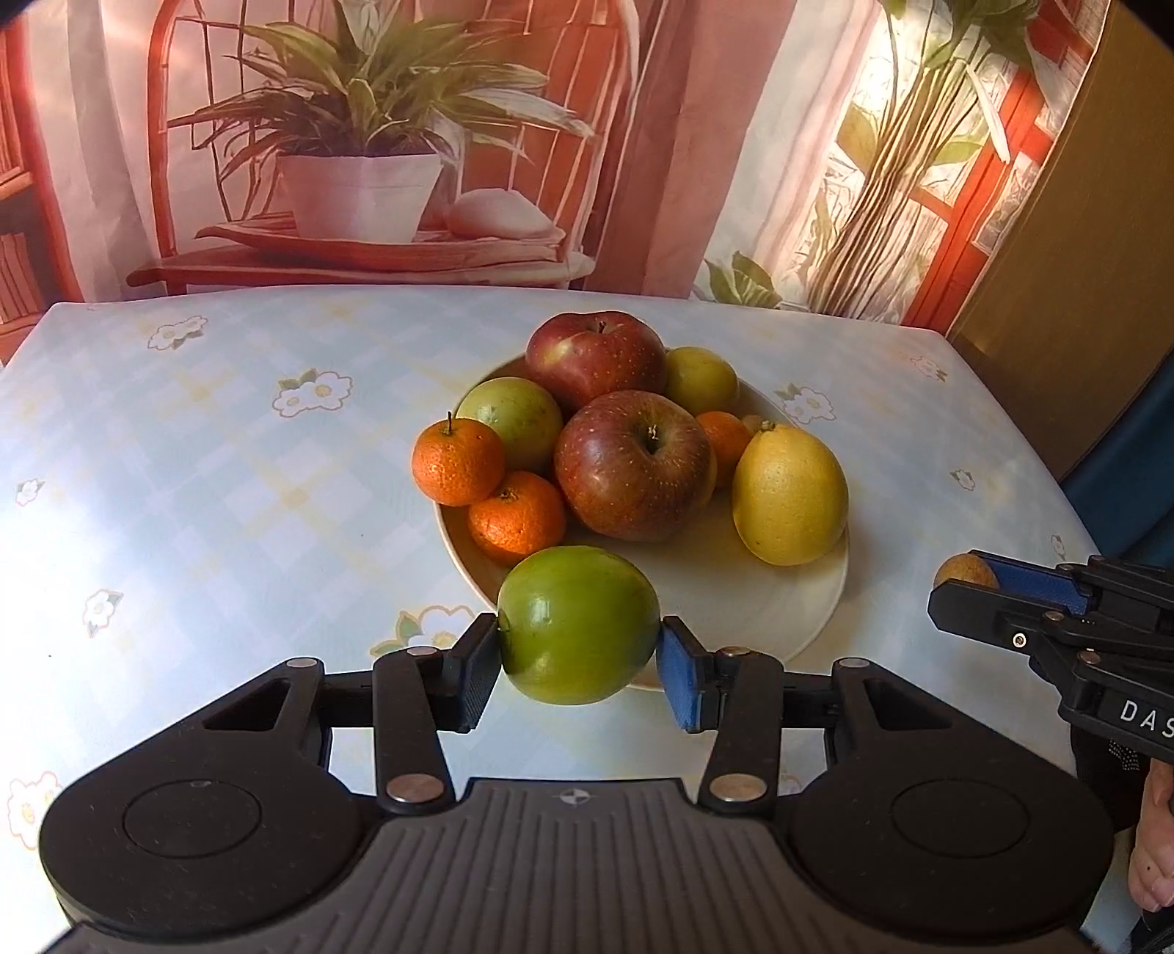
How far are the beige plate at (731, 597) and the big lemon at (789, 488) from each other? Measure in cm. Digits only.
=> 5.6
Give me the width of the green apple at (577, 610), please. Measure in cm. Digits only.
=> 4.1
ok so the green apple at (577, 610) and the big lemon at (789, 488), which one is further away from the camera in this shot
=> big lemon
